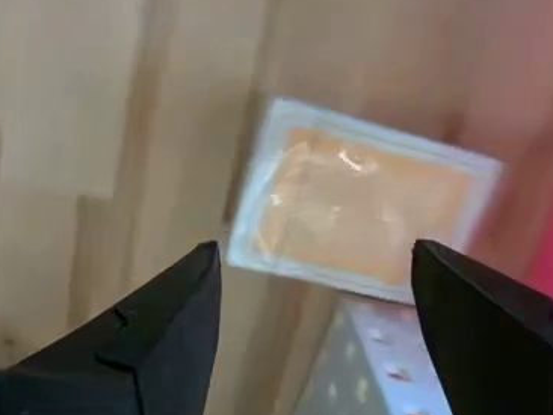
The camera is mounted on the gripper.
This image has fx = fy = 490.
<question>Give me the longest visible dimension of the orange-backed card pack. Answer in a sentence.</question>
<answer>The object referred to as the orange-backed card pack is roughly 9.1 cm long.</answer>
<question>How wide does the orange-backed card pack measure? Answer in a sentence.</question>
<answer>The breadth of the orange-backed card pack is about 6.3 cm.</answer>
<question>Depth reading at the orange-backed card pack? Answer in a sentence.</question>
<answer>The distance from the camera to the orange-backed card pack is 18.1 cm.</answer>
